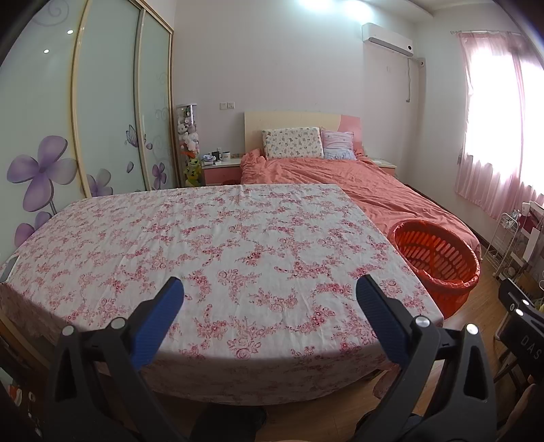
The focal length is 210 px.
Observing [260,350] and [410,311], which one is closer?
[260,350]

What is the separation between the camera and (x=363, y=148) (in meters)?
2.424

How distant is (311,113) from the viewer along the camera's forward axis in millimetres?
2227

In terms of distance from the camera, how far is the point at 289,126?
88.71 inches

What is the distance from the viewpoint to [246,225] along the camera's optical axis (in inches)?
18.29

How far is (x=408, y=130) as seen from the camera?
247.5 centimetres

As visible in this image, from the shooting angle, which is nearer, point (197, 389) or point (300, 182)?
point (197, 389)

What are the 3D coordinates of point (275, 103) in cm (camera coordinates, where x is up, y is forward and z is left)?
(140.6, 218.4, -6.1)

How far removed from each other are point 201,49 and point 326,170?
2.046 m

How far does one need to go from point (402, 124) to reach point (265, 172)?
2380 mm

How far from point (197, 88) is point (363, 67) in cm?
214.0

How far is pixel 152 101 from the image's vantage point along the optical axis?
1.538 metres

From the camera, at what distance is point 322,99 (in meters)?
2.202

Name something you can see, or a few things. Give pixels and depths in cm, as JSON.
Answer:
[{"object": "pink floral cloth", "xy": [203, 245], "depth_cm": 39.7}]

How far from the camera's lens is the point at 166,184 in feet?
6.775

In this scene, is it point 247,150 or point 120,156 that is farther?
point 247,150

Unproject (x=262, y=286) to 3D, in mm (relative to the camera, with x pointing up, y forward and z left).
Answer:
(-97, 306, 12)

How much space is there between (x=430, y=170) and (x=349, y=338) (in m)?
3.202
